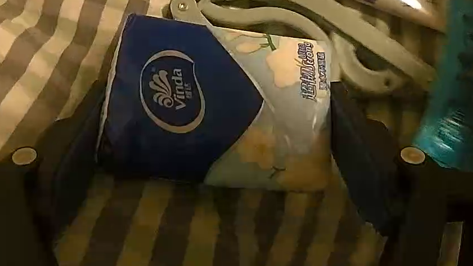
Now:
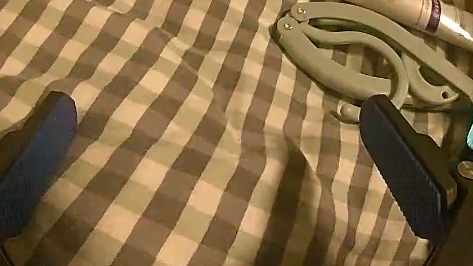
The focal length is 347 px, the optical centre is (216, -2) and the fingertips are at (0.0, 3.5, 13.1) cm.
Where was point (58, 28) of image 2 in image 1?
out of view
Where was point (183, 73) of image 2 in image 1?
[52, 88]
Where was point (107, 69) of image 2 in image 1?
out of view
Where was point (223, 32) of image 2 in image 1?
[106, 20]
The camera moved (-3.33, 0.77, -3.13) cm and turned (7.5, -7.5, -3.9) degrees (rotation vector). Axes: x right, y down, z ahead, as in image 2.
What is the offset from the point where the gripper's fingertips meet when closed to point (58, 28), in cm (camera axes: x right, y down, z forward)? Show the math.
Same point in image 1: out of view, so can't triangulate
Depth by eye ≈ 13.4 cm
Right of the camera ≈ -6.6 cm
Down from the camera ≈ 1.3 cm
Offset = (right, down, depth) − fingertips = (-6.6, 1.3, 13.4) − (0.0, 3.5, 13.1) = (-6.6, -2.2, 0.3) cm
Is that point where the fingertips would close? no
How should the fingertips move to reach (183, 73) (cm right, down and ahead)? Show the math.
Same point in image 1: (52, 88)
Lens distortion: too large to triangulate
Depth by eye ≈ 13.3 cm
Right of the camera = (x − centre x) × depth / focal length = (183 − 216) × 13.3 / 347 = -1.3 cm
Down from the camera = (y − centre y) × depth / focal length = (73 − (-2)) × 13.3 / 347 = 2.9 cm
Offset = (right, down, depth) − fingertips = (-1.3, 2.9, 13.3) − (0.0, 3.5, 13.1) = (-1.3, -0.6, 0.2) cm
Is that point where the fingertips would close? yes
